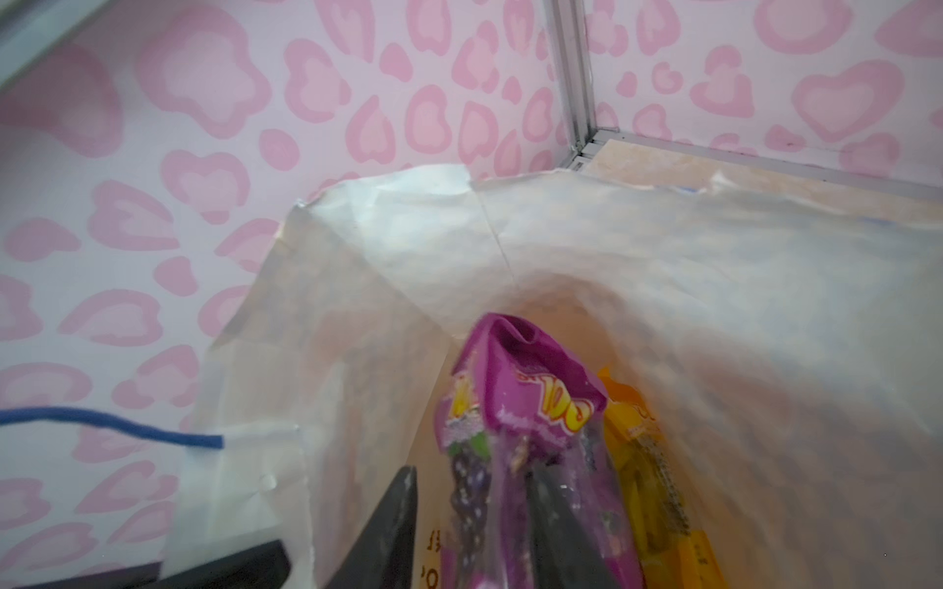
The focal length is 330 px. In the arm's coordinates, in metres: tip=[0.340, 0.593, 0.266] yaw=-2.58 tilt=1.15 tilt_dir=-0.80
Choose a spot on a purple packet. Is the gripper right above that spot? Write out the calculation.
Purple packet: pixel (515, 410)
Spot straight below the gripper: (490, 493)
Error right in the image ≈ 0.011 m
Error up in the image ≈ 0.024 m
Image right, in the arm's axes = (cos(yaw), sin(yaw)) = (cos(-2.58), sin(-2.58)) = (-0.846, -0.533)
Image up, in the arm's axes = (-sin(yaw), cos(yaw)) = (0.533, -0.846)
Move = error right × image right + error up × image up = 0.011 × (-0.846, -0.533) + 0.024 × (0.533, -0.846) = (0.003, -0.026) m
Target = tip + move = (0.340, 0.593) + (0.003, -0.026) = (0.343, 0.567) m
Distance to move = √(0.003² + (-0.026)²) = 0.026 m
Lined up (within 0.02 m)? 0.026 ≥ 0.02, so no
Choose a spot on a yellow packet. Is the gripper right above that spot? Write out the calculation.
Yellow packet: pixel (676, 555)
Spot straight below the gripper: (490, 493)
Error right in the image ≈ 0.055 m
Error up in the image ≈ -0.017 m
Image right, in the arm's axes = (cos(yaw), sin(yaw)) = (cos(-2.58), sin(-2.58)) = (-0.846, -0.533)
Image up, in the arm's axes = (-sin(yaw), cos(yaw)) = (0.533, -0.846)
Move = error right × image right + error up × image up = 0.055 × (-0.846, -0.533) + (-0.017) × (0.533, -0.846) = (-0.056, -0.015) m
Target = tip + move = (0.340, 0.593) + (-0.056, -0.015) = (0.284, 0.578) m
Distance to move = √((-0.056)² + (-0.015)²) = 0.058 m
Lined up (within 0.02 m)? 0.058 ≥ 0.02, so no
